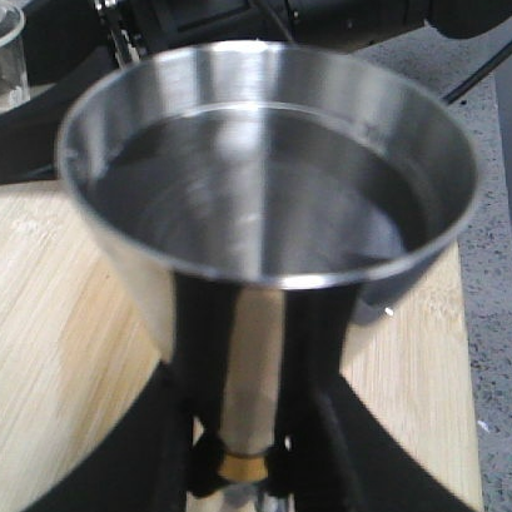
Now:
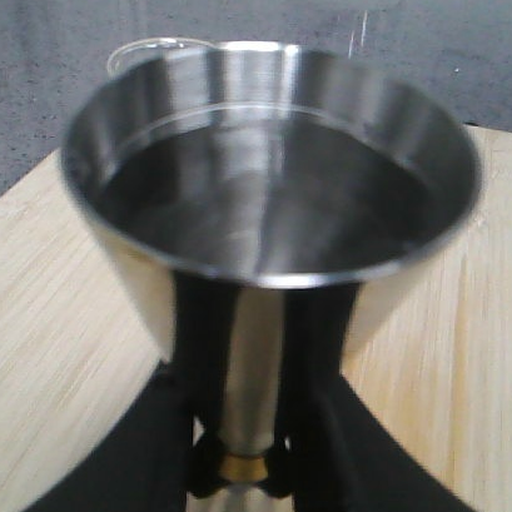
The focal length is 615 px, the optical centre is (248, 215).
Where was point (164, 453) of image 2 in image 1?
on the gripper
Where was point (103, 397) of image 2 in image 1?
out of view
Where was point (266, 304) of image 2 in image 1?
moved
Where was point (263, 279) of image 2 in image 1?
moved
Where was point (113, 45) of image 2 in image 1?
out of view
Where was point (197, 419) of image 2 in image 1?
on the gripper
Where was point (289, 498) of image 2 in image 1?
on the gripper
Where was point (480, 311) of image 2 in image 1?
hidden
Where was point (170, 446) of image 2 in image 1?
on the gripper
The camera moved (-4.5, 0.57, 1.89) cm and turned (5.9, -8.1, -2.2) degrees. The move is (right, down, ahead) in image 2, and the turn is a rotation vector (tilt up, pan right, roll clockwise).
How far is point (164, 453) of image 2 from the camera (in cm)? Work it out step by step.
Match in image 1: it moves with the camera, so can't triangulate
Depth by eye ≈ 7.7 cm
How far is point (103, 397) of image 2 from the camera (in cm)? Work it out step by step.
Match in image 1: out of view, so can't triangulate
Depth by eye ≈ 18.7 cm
